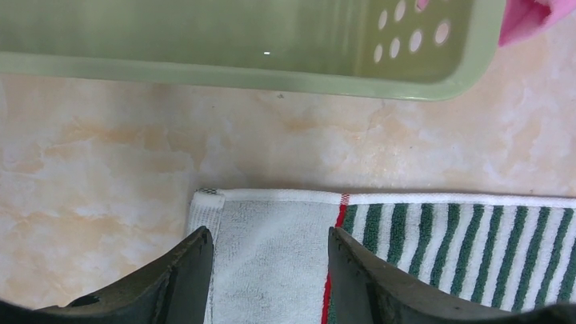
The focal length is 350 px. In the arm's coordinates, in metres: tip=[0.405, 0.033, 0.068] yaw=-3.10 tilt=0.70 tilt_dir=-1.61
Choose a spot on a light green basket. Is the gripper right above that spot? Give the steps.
Light green basket: pixel (302, 46)
Going straight down, the gripper lands at: (263, 211)
Offset right in the picture ≈ 0.020 m
Offset up in the picture ≈ 0.088 m
Picture right, in the arm's axes = (cos(yaw), sin(yaw)) = (cos(-3.10), sin(-3.10)) = (-0.999, -0.042)
Picture up, in the arm's axes = (-sin(yaw), cos(yaw)) = (0.042, -0.999)
Move = offset right · picture right + offset up · picture up = 0.020 · (-0.999, -0.042) + 0.088 · (0.042, -0.999) = (-0.016, -0.089) m
Goal = tip + move = (0.405, 0.033) + (-0.016, -0.089) = (0.389, -0.056) m
Distance to move = √((-0.016)² + (-0.089)²) = 0.090 m
Lined up (within 0.02 m)? 0.090 ≥ 0.02, so no
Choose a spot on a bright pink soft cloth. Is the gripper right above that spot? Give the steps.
Bright pink soft cloth: pixel (538, 18)
Going straight down, the gripper lands at: (263, 211)
Offset right in the picture ≈ 0.130 m
Offset up in the picture ≈ 0.100 m
Picture right, in the arm's axes = (cos(yaw), sin(yaw)) = (cos(-3.10), sin(-3.10)) = (-0.999, -0.042)
Picture up, in the arm's axes = (-sin(yaw), cos(yaw)) = (0.042, -0.999)
Move = offset right · picture right + offset up · picture up = 0.130 · (-0.999, -0.042) + 0.100 · (0.042, -0.999) = (-0.126, -0.105) m
Goal = tip + move = (0.405, 0.033) + (-0.126, -0.105) = (0.279, -0.072) m
Distance to move = √((-0.126)² + (-0.105)²) = 0.164 m
Lined up (within 0.02 m)? 0.164 ≥ 0.02, so no
